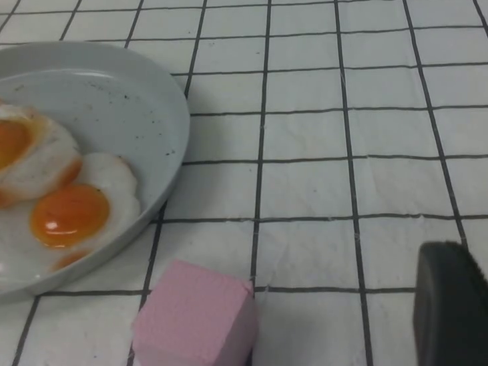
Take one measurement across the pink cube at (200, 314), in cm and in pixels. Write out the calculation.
Actual size ≈ 4.6 cm
Edge pixels: (137, 314), (258, 314)
Size in the image = 258 - 137 = 121 px
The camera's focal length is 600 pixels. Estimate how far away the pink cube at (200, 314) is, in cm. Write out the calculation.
Depth = focal length · actual size / size in the image = 600 · 4.6 / 121 = 22.8 cm
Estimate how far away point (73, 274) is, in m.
0.269
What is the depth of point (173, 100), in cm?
34.7
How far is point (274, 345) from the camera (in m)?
0.248
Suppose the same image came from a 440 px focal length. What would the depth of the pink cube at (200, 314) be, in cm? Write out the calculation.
Depth = focal length · actual size / size in the image = 440 · 4.6 / 121 = 16.7 cm
